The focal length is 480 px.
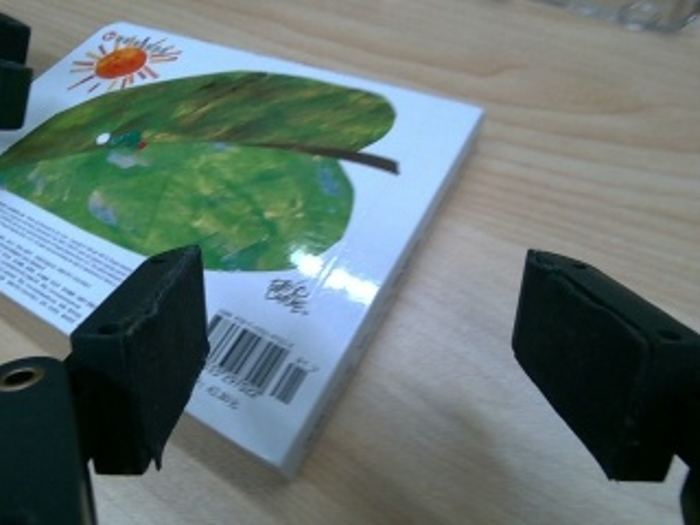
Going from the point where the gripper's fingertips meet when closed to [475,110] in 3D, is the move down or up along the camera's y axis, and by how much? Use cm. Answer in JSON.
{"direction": "up", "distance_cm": 5.7}

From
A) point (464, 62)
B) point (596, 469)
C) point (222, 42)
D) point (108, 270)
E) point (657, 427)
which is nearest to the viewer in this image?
point (657, 427)

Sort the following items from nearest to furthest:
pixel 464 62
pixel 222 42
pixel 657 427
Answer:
pixel 657 427 < pixel 464 62 < pixel 222 42

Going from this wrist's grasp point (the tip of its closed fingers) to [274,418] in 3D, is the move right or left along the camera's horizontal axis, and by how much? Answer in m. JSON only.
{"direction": "left", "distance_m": 0.020}

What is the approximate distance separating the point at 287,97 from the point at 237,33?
0.077 metres

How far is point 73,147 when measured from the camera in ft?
0.556

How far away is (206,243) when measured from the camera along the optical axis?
140mm

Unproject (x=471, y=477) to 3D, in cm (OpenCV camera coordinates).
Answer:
(2.9, 5.1, 11.5)

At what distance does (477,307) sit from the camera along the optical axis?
0.139 metres

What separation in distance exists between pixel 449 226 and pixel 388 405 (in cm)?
6.2

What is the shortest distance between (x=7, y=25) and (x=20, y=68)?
6.0cm

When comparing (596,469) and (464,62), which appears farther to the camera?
(464,62)

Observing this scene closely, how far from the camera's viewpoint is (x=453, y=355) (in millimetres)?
132

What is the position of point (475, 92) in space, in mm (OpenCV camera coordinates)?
(49, -67, 190)

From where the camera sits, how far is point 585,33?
0.677ft

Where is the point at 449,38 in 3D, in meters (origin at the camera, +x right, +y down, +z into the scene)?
(0.043, -0.099, 0.211)

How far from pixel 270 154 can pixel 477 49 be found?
0.357 feet

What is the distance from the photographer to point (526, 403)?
124 millimetres

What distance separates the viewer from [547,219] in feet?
0.508

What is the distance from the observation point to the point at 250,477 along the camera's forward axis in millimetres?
117

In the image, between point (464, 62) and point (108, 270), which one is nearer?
point (108, 270)

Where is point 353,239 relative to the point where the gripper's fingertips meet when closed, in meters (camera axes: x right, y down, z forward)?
(-0.001, -0.013, 0.023)

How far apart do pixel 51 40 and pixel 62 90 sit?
2.73 inches

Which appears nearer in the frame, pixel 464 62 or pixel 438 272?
pixel 438 272

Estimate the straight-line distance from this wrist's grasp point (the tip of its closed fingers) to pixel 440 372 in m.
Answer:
0.036

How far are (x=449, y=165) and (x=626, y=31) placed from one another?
0.400 feet

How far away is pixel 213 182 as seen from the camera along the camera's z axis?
153mm
